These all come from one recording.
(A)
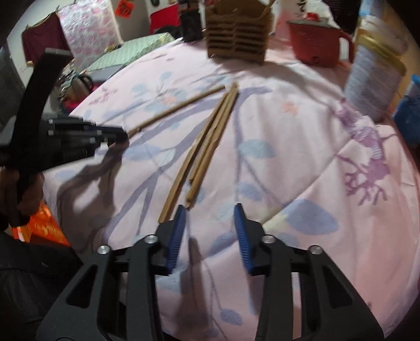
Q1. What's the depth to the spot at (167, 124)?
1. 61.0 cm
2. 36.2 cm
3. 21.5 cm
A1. 3. 21.5 cm

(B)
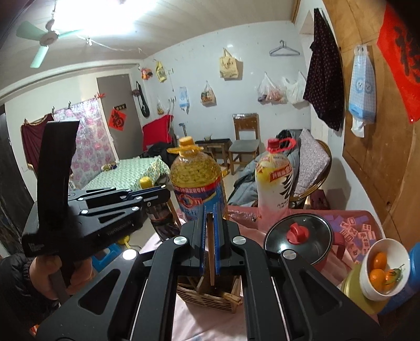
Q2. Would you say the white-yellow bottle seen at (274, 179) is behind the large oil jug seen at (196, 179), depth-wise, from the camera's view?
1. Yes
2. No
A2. 2. No

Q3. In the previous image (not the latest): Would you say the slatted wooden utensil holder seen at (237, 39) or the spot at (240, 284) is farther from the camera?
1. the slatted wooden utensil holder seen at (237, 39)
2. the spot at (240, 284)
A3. 1. the slatted wooden utensil holder seen at (237, 39)

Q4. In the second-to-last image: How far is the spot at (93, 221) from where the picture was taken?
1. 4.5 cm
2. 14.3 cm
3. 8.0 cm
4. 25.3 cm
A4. 2. 14.3 cm

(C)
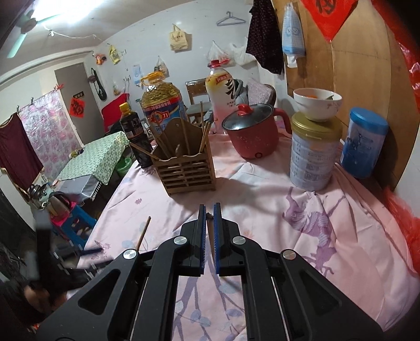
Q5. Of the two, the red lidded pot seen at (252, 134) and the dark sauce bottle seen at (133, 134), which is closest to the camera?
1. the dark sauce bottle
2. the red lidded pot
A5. 2. the red lidded pot

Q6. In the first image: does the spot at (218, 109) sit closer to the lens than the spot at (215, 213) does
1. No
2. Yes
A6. 1. No

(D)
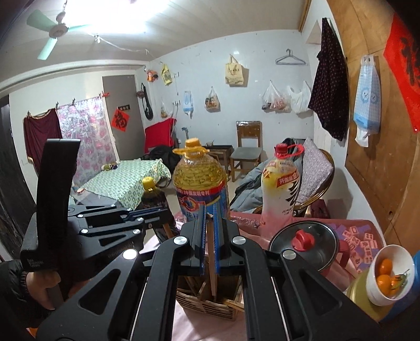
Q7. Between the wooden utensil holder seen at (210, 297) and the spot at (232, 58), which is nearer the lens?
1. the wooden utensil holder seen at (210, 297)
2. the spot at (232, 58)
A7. 1. the wooden utensil holder seen at (210, 297)

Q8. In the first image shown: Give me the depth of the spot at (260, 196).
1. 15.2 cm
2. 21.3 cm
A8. 1. 15.2 cm

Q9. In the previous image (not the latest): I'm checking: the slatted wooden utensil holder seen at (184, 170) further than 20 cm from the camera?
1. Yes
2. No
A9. 1. Yes

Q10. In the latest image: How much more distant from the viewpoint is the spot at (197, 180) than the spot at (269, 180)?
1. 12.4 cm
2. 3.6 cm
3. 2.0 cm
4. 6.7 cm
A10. 4. 6.7 cm

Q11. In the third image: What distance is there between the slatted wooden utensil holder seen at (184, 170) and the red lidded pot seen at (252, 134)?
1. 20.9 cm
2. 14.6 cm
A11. 1. 20.9 cm

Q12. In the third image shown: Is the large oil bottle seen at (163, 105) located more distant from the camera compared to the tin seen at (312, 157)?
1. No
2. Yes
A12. 2. Yes

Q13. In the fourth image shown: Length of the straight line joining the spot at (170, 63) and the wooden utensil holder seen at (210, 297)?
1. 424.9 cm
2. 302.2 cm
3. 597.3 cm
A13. 2. 302.2 cm

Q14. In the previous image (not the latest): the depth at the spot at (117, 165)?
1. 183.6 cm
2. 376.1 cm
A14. 1. 183.6 cm

